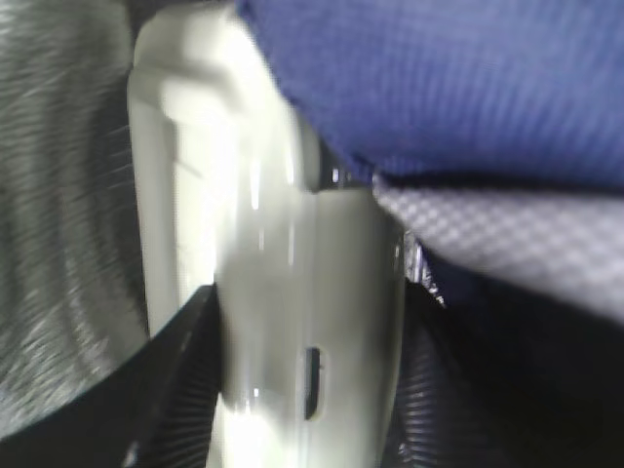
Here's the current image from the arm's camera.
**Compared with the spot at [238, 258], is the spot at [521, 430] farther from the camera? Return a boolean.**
false

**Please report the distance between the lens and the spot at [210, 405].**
approximately 105 mm

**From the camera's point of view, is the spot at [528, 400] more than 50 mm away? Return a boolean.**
true

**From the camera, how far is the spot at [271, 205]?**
approximately 87 mm

